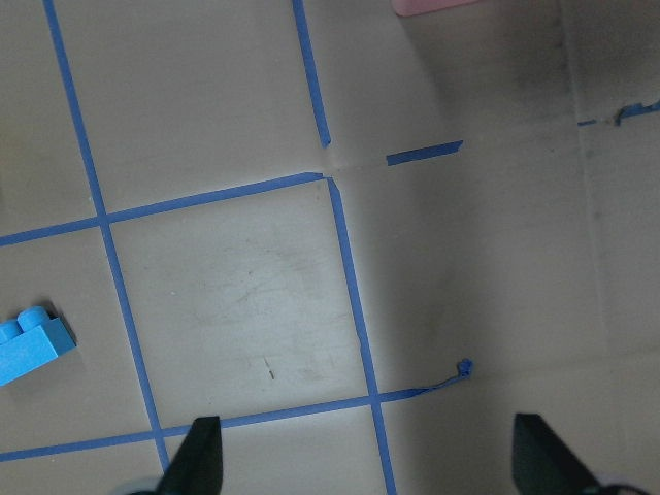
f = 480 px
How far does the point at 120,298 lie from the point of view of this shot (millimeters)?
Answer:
500 mm
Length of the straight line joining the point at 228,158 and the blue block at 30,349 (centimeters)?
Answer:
27.6 cm
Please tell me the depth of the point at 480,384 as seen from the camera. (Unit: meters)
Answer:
0.489 m
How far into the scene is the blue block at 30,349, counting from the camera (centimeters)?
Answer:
47.9 cm
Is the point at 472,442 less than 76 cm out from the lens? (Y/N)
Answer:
Y
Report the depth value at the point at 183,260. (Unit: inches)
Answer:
19.3 in
